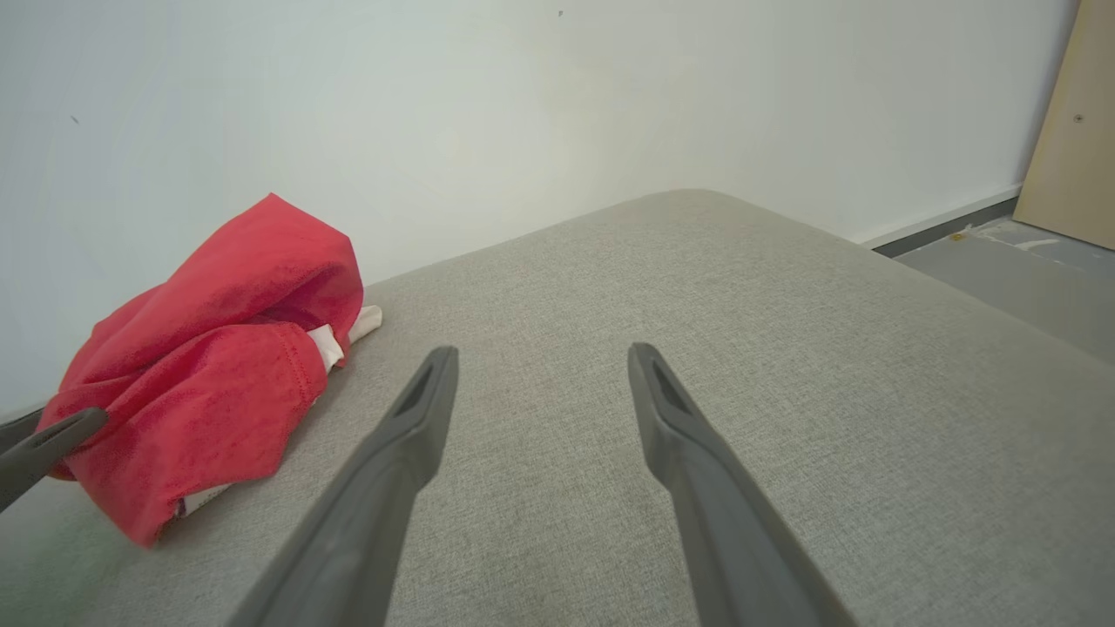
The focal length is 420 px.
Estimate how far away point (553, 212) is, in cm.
62.6
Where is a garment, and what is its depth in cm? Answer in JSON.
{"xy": [219, 374], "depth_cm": 22.4}
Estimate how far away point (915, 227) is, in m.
0.784
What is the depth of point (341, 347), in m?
0.293
